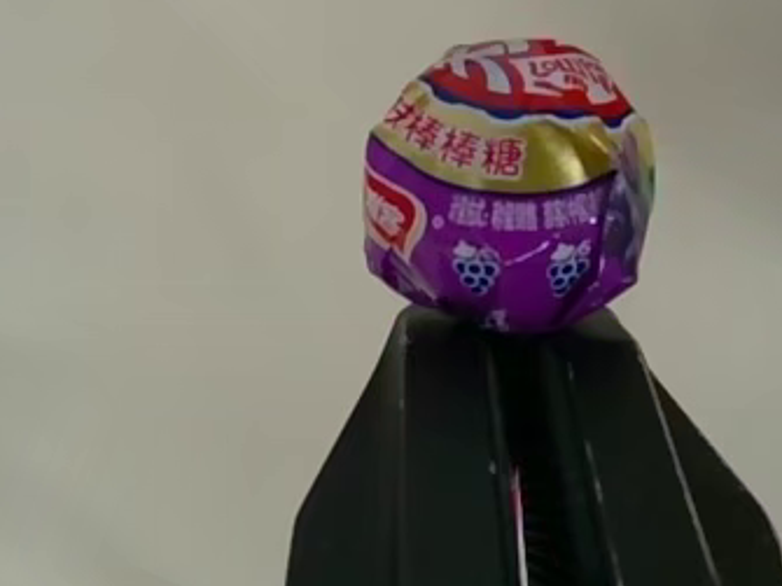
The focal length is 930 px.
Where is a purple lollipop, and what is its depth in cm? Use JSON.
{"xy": [505, 211], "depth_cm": 7.8}
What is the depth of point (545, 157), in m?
0.078
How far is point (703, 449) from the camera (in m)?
0.070
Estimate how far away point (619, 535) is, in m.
0.062
